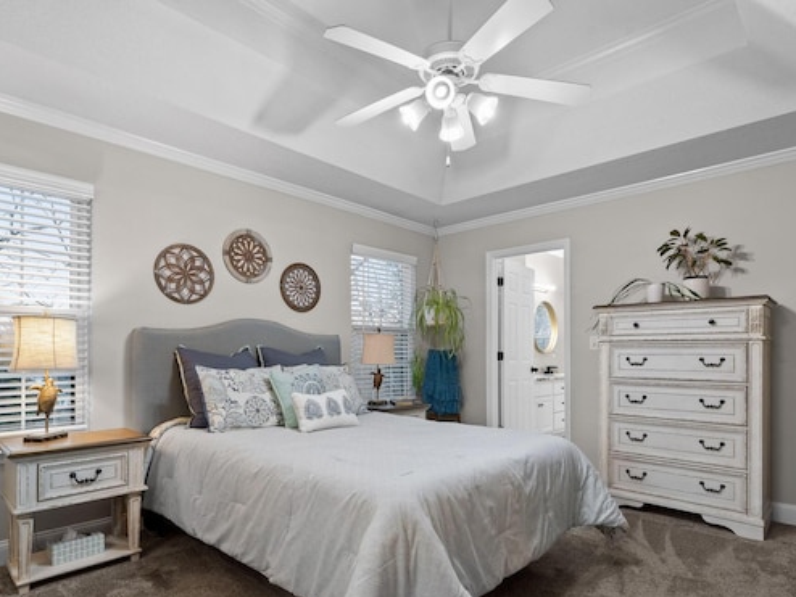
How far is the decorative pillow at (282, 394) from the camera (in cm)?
303.9
